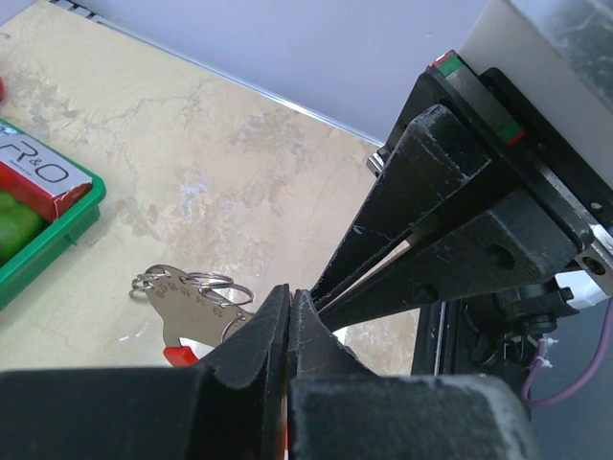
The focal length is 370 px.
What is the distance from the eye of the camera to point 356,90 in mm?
623

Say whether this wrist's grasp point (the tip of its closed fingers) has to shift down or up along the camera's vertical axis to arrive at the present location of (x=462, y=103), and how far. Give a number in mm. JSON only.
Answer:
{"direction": "up", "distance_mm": 58}

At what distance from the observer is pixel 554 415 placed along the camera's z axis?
47.4 centimetres

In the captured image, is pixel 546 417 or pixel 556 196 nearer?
pixel 556 196

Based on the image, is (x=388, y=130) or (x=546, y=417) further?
(x=388, y=130)

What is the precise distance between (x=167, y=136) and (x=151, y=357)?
302mm

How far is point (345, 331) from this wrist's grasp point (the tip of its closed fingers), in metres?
0.332

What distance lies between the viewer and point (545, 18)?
80 millimetres

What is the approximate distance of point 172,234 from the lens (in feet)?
1.506

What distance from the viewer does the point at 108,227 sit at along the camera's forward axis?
1.447 feet

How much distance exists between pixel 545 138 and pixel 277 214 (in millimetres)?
435

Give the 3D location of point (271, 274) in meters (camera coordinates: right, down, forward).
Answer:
(-0.052, 0.052, 0.470)

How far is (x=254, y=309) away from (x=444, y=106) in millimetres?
385

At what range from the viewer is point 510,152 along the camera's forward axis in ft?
0.301

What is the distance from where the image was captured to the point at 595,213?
3.70 inches

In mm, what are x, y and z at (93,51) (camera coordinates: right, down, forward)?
(-333, -276, 561)

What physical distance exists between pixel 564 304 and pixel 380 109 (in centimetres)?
41.1

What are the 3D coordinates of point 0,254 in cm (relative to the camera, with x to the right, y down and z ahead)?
(-28.7, 2.0, 33.9)

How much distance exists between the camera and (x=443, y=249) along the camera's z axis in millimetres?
108

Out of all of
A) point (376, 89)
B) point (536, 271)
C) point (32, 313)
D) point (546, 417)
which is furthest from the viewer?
point (376, 89)

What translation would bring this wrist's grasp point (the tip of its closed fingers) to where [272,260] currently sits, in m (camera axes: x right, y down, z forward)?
(-0.043, 0.010, 0.332)

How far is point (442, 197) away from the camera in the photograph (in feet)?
0.329

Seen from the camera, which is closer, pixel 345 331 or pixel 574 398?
pixel 345 331

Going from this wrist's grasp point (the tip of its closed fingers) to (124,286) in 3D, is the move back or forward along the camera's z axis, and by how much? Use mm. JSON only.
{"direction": "forward", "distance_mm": 267}

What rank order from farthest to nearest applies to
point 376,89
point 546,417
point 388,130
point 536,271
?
point 388,130
point 376,89
point 546,417
point 536,271

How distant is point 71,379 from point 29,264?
400 mm

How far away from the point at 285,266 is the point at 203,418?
0.444m
